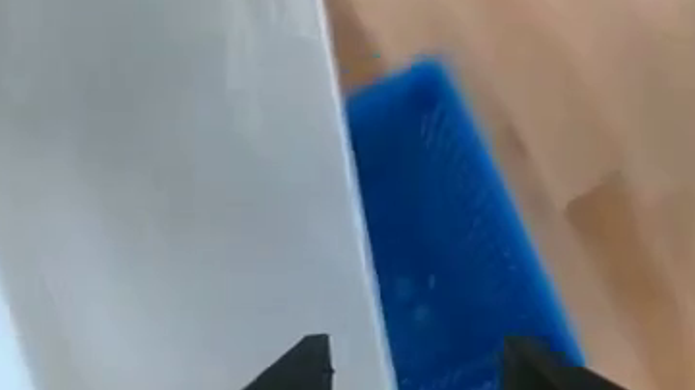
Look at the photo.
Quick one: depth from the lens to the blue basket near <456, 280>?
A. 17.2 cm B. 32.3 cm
B
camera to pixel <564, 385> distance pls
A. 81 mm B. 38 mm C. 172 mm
A
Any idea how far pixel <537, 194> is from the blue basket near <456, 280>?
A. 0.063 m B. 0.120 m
A
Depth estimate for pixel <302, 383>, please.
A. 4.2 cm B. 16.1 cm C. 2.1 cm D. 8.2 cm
D
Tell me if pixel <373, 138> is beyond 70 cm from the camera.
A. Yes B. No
B
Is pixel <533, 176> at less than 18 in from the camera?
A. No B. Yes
B
